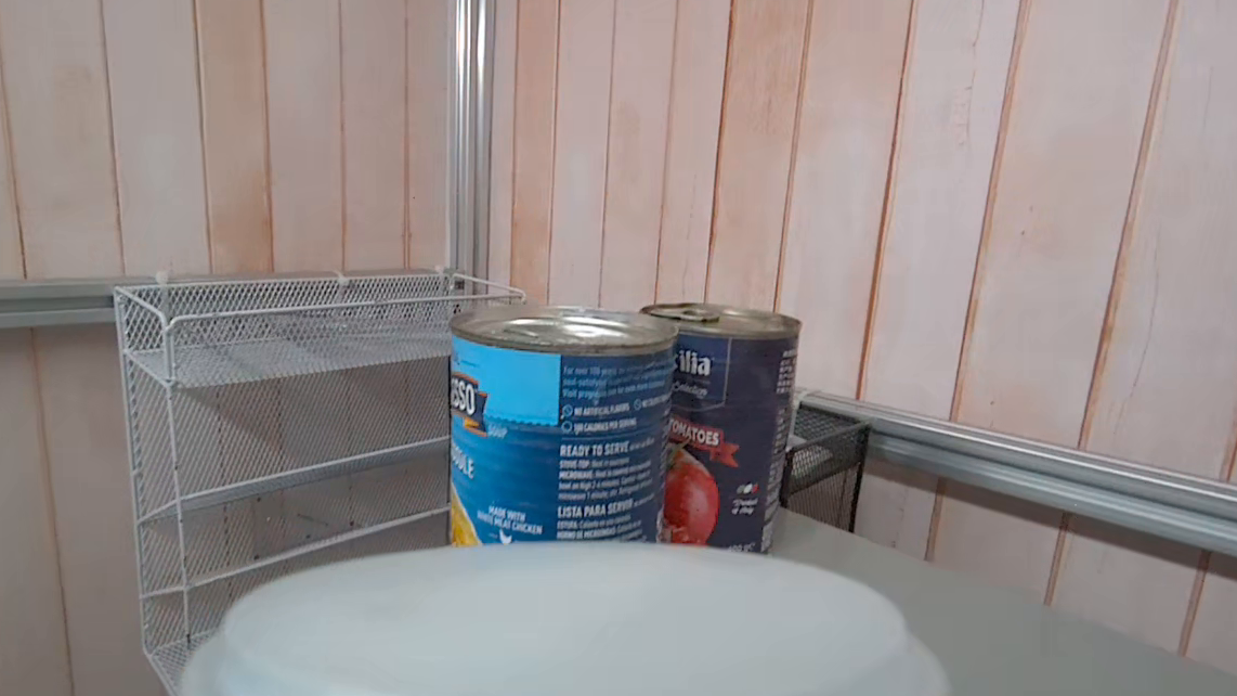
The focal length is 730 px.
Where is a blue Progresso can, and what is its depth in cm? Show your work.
Pixel: (560, 379)
Edge pixels: (452, 425), (666, 425)
Apparent size = 666 − 452 = 214 px
Actual size ≈ 7.4 cm
Distance from the camera = focal length × actual size ÷ apparent size = 730 × 7.4 ÷ 214 = 25.2 cm
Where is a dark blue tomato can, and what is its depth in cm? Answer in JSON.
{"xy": [733, 357], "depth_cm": 30.5}
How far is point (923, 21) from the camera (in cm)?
48.5
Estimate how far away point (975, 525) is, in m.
0.495
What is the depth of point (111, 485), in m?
0.608
